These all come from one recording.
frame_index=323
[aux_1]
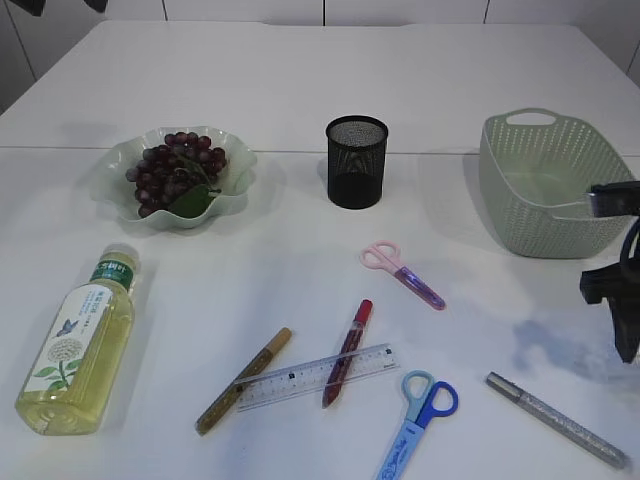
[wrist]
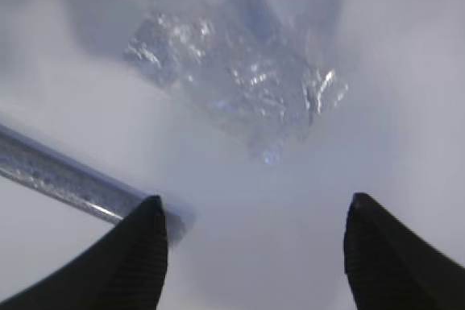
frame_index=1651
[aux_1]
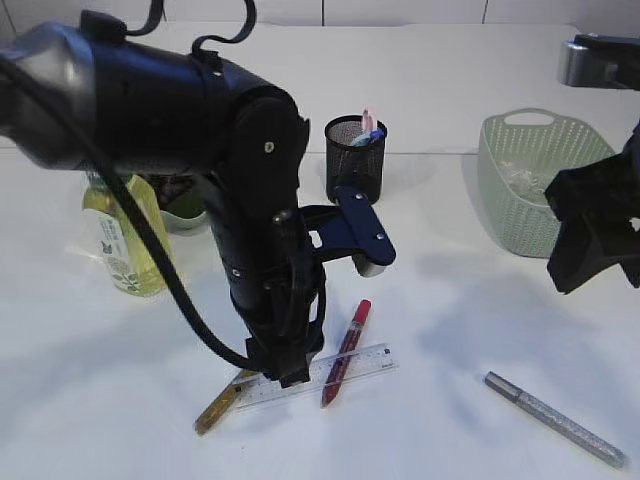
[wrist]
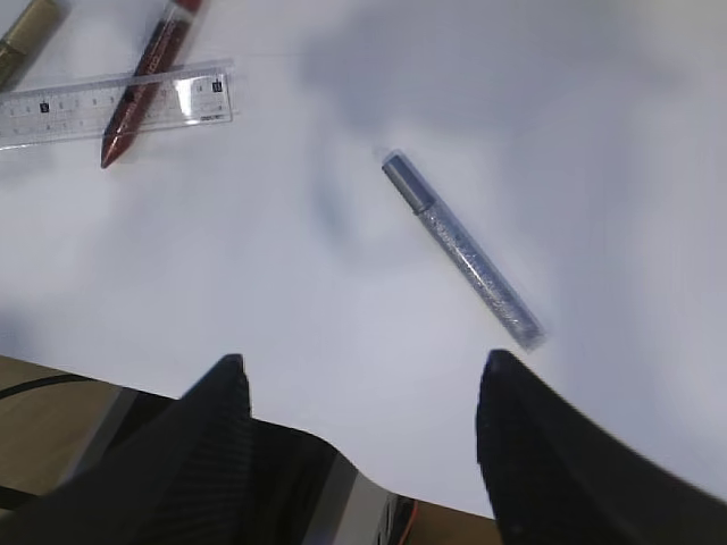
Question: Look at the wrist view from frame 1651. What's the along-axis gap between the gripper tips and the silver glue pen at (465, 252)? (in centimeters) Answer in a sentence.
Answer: Along the gripper's pointing direction, the silver glue pen at (465, 252) lies ahead of the fingertips by 17.0 centimetres.

